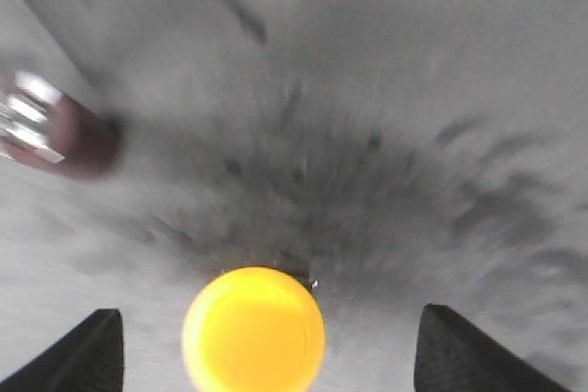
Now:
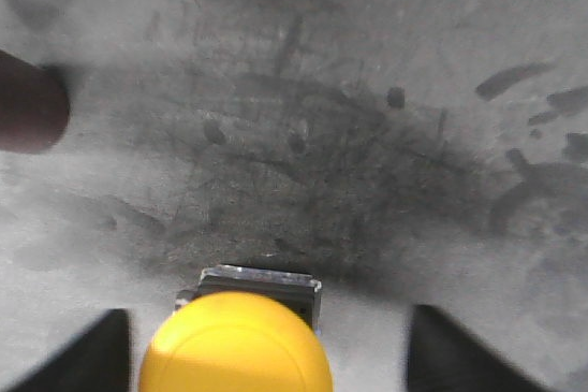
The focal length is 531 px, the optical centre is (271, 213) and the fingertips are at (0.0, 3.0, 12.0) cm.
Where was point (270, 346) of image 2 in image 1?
[282, 302]
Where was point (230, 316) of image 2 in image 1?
[252, 281]
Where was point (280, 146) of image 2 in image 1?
[285, 178]
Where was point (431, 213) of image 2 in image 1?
[404, 230]
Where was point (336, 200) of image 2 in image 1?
[329, 220]
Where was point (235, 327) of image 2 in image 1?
[256, 288]
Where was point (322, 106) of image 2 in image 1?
[317, 149]
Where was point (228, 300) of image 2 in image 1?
[250, 271]
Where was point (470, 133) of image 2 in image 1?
[432, 169]
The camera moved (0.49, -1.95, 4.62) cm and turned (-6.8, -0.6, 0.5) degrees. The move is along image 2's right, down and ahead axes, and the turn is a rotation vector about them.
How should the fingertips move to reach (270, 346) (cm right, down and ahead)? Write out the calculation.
Same point in image 1: (282, 302)
Lens distortion: small
Corrected for the turn = (282, 302) rotated by (6.8, 0.6, -0.5) degrees = (288, 238)
Shift in y = 238 - 346 = -108 px
Pixels from centre = 238 - 213 = 25 px
Depth = (focal length · move down - pixels from centre · move ahead) / shift = (531 · (-1.95) - 25 · 4.62) / (-108) = (-1035.45 - 115.5) / (-108) = -1150.95 / (-108) = 10.7 cm
Right of the camera = (x - centre x) · depth / focal length = (270 - 271) · 10.7 / 531 = 0.0 cm
Down from the camera = (y - centre y) · depth / focal length = (346 - 213) · 10.7 / 531 = 2.7 cm
Offset = (right, down, depth) - fingertips = (0.0, 2.7, 10.7) - (0.0, 3.0, 12.0) = (0.0, -0.3, -1.3) cm
Between the fingers? yes
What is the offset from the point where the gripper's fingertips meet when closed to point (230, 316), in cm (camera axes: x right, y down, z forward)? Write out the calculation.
Same point in image 1: (252, 281)
Lens distortion: small
Corrected for the turn = (252, 281) rotated by (6.8, 0.6, -0.5) degrees = (258, 218)
Shift in y = 218 - 316 = -98 px
Pixels from centre = 218 - 213 = 5 px
Depth = (focal length · move down - pixels from centre · move ahead) / shift = (531 · (-1.95) - 5 · 4.62) / (-98) = (-1035.45 - 23.1) / (-98) = -1058.55 / (-98) = 10.8 cm
Right of the camera = (x - centre x) · depth / focal length = (230 - 271) · 10.8 / 531 = -0.8 cm
Down from the camera = (y - centre y) · depth / focal length = (316 - 213) · 10.8 / 531 = 2.1 cm
Offset = (right, down, depth) - fingertips = (-0.8, 2.1, 10.8) - (0.0, 3.0, 12.0) = (-0.8, -0.9, -1.2) cm
Between the fingers? maybe
